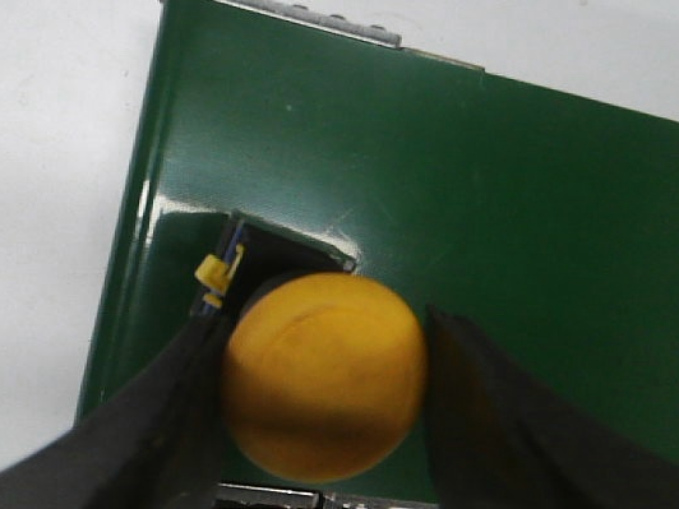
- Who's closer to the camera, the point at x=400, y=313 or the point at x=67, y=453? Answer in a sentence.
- Between the point at x=400, y=313 and the point at x=67, y=453, the one more in the foreground is the point at x=67, y=453.
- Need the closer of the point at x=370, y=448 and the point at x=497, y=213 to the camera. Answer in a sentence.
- The nearer to the camera, of the point at x=370, y=448 and the point at x=497, y=213, is the point at x=370, y=448.
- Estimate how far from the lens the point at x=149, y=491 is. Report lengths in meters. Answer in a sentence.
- From the lens, the point at x=149, y=491 is about 0.075 meters away.
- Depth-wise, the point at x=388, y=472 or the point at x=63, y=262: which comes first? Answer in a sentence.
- Between the point at x=388, y=472 and the point at x=63, y=262, the lens is nearest to the point at x=388, y=472.
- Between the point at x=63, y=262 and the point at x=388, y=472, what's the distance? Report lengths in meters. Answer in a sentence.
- Measured point to point, the point at x=63, y=262 and the point at x=388, y=472 are 0.152 meters apart.
